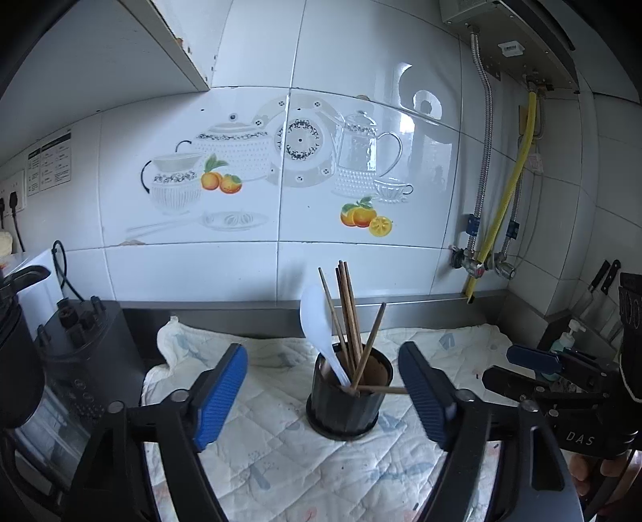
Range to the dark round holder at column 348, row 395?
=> 26.7cm.
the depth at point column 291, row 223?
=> 38.7cm.
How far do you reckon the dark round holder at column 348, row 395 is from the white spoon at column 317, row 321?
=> 10.4cm.
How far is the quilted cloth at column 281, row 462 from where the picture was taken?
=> 26.2cm.
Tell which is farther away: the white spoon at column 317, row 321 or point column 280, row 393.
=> Point column 280, row 393.
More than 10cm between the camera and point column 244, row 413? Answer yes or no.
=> Yes.
